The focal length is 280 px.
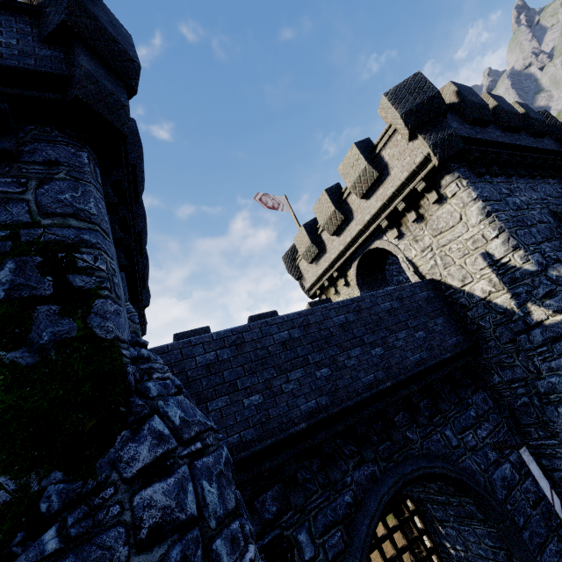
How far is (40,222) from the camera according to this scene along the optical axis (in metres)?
3.49

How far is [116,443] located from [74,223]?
2733 mm

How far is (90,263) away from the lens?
3.52 metres

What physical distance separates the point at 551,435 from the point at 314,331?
753cm

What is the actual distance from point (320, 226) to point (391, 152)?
17.2 feet

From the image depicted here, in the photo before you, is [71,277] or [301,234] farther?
[301,234]

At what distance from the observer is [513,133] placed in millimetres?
11773

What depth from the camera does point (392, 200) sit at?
35.7 feet

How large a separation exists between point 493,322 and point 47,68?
12057mm

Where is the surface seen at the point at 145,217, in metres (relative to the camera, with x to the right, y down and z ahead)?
(-4.41, -2.07, 9.12)

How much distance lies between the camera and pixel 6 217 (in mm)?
3381

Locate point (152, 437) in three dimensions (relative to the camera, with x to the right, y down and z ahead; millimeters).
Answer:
(-1325, 1615, 2895)

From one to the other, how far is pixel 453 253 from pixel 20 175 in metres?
11.0

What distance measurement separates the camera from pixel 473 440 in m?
8.01

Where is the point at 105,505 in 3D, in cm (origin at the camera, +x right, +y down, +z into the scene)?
(-152, 195, 244)

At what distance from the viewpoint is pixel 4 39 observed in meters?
4.17

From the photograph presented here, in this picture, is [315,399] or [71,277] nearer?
[71,277]

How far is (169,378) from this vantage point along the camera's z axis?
390cm

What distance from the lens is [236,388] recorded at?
236 inches

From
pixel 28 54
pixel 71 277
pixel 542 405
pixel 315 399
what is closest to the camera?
pixel 71 277

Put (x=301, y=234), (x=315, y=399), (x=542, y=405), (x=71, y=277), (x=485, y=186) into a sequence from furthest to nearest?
(x=301, y=234)
(x=485, y=186)
(x=542, y=405)
(x=315, y=399)
(x=71, y=277)

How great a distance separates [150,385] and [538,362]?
32.7 feet

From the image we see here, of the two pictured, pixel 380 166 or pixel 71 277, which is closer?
pixel 71 277
